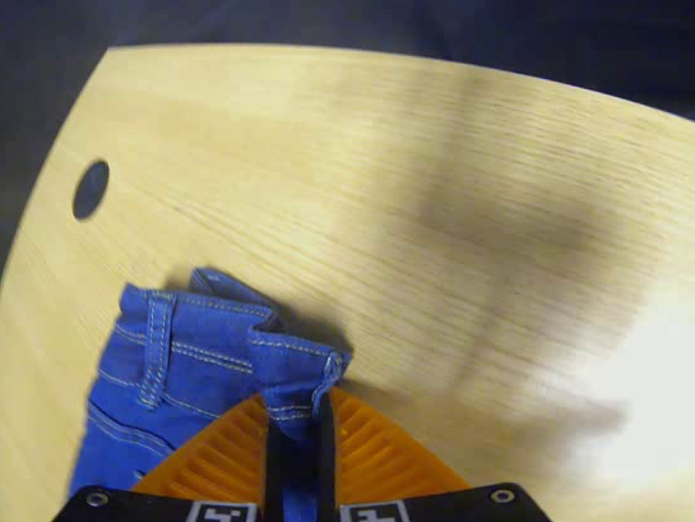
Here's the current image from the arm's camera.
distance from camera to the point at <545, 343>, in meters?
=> 0.152 m
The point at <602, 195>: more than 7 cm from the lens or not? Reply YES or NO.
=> YES
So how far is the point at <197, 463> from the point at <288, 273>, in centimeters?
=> 13.2 cm
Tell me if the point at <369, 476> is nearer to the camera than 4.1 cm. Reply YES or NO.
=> NO
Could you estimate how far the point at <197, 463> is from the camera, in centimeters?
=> 9.5 cm
